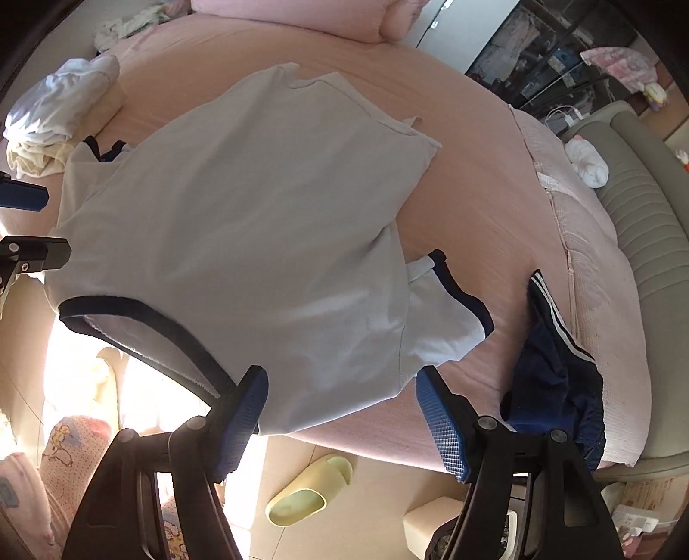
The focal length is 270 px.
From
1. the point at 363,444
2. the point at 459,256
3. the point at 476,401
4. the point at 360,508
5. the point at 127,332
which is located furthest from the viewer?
the point at 360,508

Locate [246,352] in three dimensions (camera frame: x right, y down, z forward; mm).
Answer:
(-66, 36, 168)

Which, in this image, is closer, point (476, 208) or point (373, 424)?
point (373, 424)

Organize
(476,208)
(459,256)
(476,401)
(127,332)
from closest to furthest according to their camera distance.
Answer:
(127,332) → (476,401) → (459,256) → (476,208)

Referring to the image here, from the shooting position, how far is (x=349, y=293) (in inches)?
7.76

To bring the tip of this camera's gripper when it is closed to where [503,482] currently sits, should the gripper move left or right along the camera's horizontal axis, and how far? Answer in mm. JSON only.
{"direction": "right", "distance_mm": 40}

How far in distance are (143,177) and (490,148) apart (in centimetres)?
66.5

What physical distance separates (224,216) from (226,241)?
0.029 meters

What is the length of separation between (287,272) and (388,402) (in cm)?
13.3

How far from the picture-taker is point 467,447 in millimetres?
66

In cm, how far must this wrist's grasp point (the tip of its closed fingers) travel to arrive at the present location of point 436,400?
5.1

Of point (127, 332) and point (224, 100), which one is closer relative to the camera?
point (127, 332)

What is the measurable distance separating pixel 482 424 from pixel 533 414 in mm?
226

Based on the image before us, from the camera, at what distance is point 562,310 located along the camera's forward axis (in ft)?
1.167

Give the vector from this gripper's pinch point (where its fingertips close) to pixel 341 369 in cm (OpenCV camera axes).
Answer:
(-0.4, 1.4, 6.0)

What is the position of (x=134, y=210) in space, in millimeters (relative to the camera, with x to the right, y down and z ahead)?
(-185, -78, 168)

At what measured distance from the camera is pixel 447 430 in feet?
0.259

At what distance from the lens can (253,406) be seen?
0.316ft

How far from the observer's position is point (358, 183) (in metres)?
0.266

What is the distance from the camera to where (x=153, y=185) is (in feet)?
0.587

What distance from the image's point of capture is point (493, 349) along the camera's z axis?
0.862ft

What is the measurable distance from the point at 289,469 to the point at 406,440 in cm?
48.7

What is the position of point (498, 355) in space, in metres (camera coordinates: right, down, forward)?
(0.175, 0.064, 0.262)

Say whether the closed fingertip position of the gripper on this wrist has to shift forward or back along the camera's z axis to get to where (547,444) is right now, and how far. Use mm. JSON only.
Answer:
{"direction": "back", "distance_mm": 70}

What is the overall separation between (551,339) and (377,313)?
0.773 ft

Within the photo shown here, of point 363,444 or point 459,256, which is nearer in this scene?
point 363,444

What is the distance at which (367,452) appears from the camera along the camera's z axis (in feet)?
0.637
